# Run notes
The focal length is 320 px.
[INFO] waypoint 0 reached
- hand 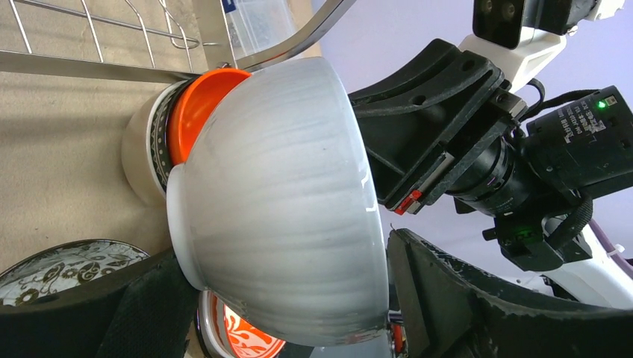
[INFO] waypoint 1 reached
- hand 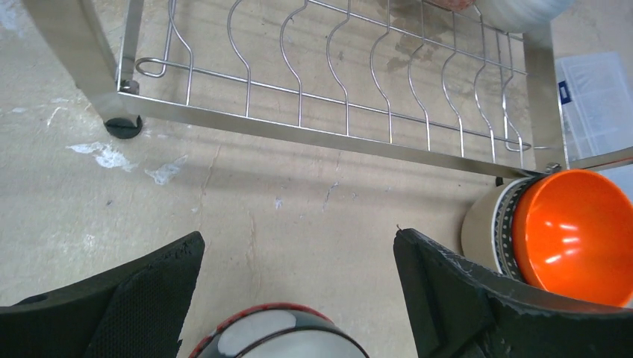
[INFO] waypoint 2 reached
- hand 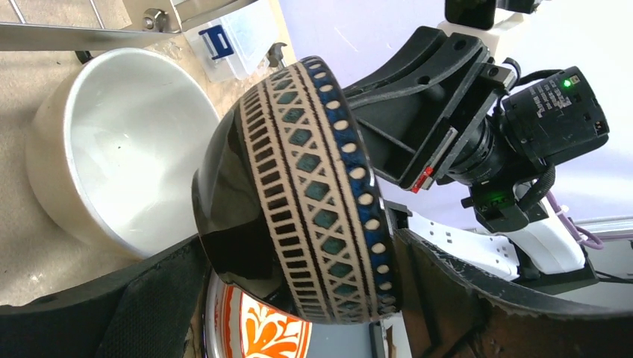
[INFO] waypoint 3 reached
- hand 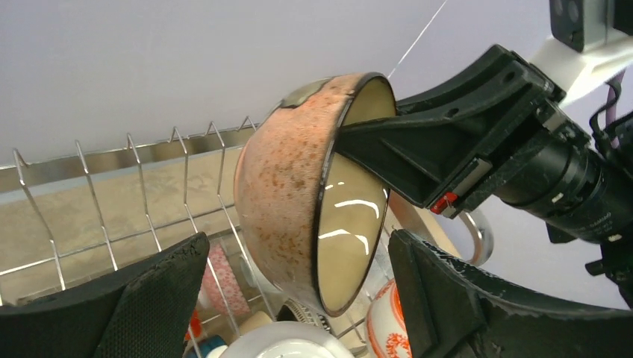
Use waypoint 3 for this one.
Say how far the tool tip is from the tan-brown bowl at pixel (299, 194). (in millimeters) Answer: It's 35 mm.
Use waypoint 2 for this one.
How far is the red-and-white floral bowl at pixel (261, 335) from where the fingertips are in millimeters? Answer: My estimate: 145 mm.
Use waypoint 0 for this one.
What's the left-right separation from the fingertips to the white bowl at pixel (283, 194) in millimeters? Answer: About 3 mm to the left.
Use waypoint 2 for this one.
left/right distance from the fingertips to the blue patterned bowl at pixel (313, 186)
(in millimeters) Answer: Approximately 6 mm to the right.
